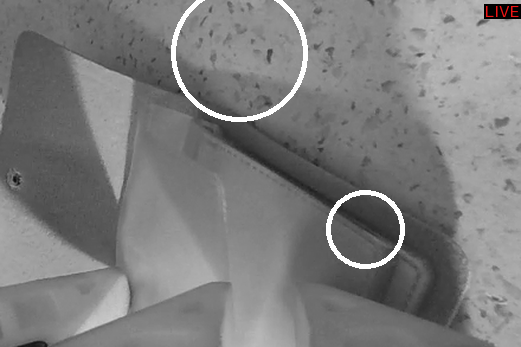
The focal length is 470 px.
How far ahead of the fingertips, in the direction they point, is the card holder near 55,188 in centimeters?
5.9 centimetres
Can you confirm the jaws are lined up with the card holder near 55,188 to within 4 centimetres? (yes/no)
no
